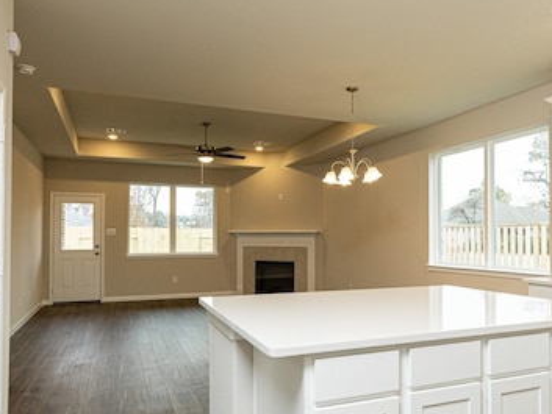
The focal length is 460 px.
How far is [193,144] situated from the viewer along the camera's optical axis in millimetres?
8059

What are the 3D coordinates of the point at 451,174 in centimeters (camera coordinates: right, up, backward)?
(212, 39, -542)

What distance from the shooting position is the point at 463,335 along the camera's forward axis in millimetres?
1595

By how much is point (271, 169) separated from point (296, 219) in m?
1.05

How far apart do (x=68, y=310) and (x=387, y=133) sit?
5.66 metres

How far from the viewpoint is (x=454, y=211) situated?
17.5 ft

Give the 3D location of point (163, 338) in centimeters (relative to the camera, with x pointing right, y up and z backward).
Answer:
(-133, -158, -543)

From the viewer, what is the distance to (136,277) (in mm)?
8440

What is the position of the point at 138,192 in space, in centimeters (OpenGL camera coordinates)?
(-251, 23, -861)

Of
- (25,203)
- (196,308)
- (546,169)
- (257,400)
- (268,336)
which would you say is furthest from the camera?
(196,308)

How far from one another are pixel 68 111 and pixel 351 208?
429 centimetres

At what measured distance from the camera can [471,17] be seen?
2.89 metres

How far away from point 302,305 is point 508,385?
95 centimetres

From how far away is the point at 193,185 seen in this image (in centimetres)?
882

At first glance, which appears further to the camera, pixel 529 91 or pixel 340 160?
pixel 340 160

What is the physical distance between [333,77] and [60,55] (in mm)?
2163

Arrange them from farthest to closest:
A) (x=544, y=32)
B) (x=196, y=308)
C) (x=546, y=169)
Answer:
(x=196, y=308)
(x=546, y=169)
(x=544, y=32)

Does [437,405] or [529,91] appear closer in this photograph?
[437,405]

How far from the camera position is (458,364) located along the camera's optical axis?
1615mm

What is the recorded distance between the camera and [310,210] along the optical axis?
338 inches

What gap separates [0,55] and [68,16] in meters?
0.62

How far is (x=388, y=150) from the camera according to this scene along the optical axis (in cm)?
647

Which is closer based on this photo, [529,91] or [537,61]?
[537,61]
